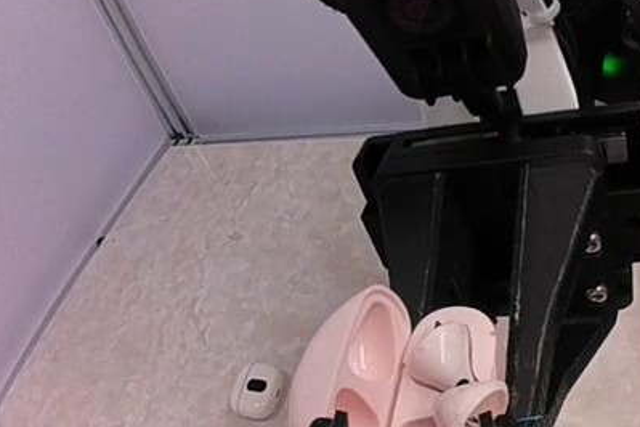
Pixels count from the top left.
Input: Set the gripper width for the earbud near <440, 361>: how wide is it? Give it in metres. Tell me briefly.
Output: The estimated width of the earbud near <440, 361> is 0.014 m.
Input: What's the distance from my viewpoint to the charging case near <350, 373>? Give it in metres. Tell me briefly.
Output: The z-distance from the camera to the charging case near <350, 373> is 0.114 m.
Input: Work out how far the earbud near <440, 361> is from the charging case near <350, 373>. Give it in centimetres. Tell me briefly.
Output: The earbud near <440, 361> and the charging case near <350, 373> sit about 2.0 cm from each other.
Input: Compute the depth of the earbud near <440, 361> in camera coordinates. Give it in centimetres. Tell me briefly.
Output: From the viewpoint of this photo, the earbud near <440, 361> is 11.8 cm away.
